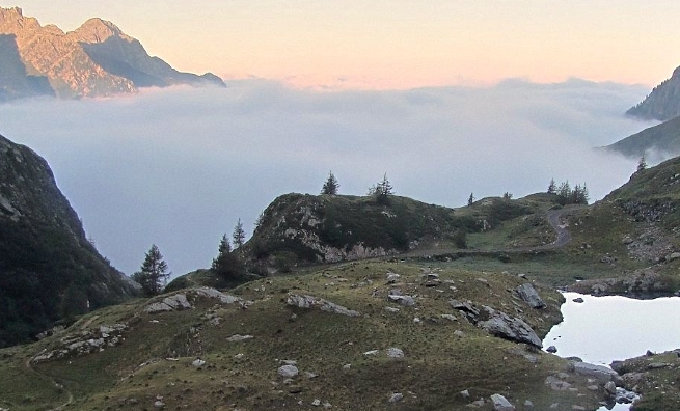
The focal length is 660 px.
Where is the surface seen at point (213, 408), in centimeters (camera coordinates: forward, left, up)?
(3805, 721, -1178)

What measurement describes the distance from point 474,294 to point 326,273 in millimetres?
19624

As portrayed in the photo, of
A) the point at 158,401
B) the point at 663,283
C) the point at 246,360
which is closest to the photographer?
the point at 158,401

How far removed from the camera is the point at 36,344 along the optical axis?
6315 centimetres

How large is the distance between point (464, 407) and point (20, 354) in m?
41.0

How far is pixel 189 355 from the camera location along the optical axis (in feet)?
159

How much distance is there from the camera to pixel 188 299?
2418 inches

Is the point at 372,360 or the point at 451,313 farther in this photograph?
the point at 451,313

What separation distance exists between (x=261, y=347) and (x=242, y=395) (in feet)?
26.4

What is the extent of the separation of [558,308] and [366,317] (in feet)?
84.9

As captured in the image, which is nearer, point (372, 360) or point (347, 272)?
point (372, 360)

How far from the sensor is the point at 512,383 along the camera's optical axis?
139ft

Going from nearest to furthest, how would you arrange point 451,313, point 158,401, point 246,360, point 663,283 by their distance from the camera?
point 158,401
point 246,360
point 451,313
point 663,283

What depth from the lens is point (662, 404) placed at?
38.7m

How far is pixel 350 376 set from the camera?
42.6 m

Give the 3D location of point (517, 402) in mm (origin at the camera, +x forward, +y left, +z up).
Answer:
(40174, -11255, -12487)

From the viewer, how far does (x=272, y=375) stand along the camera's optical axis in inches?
1698

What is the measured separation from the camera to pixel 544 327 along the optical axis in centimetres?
6008

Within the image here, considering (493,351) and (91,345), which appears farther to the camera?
(91,345)

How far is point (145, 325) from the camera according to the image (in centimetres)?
5721

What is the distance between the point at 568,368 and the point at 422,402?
1208 cm

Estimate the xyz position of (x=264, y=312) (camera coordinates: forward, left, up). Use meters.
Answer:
(52.37, 5.86, -8.62)

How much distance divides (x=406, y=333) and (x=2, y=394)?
28.8 meters
